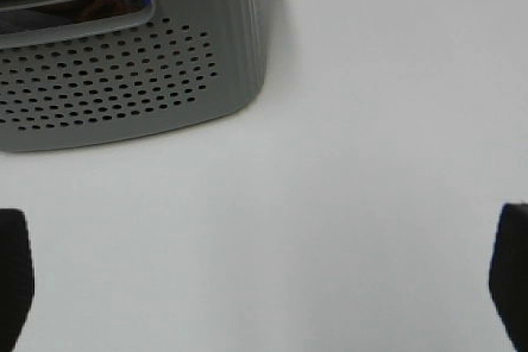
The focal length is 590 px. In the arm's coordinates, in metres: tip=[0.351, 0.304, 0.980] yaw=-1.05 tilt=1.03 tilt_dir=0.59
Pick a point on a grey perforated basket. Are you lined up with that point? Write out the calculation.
Grey perforated basket: at (110, 73)
Spot straight below the gripper: below the picture
Error right in the picture ≈ -0.114 m
Error up in the picture ≈ 0.201 m
Picture right, in the arm's axes = (cos(yaw), sin(yaw)) = (cos(-1.05), sin(-1.05)) = (0.498, -0.867)
Picture up, in the arm's axes = (-sin(yaw), cos(yaw)) = (0.867, 0.498)
Move = error right * picture right + error up * picture up = -0.114 * (0.498, -0.867) + 0.201 * (0.867, 0.498) = (0.117, 0.199) m
New position = tip + move = (0.351, 0.304) + (0.117, 0.199) = (0.468, 0.503) m
Length of the move = sqrt(0.117^2 + 0.199^2) = 0.231 m
Lined up (within 0.02 m)? 0.231 >= 0.02, so no
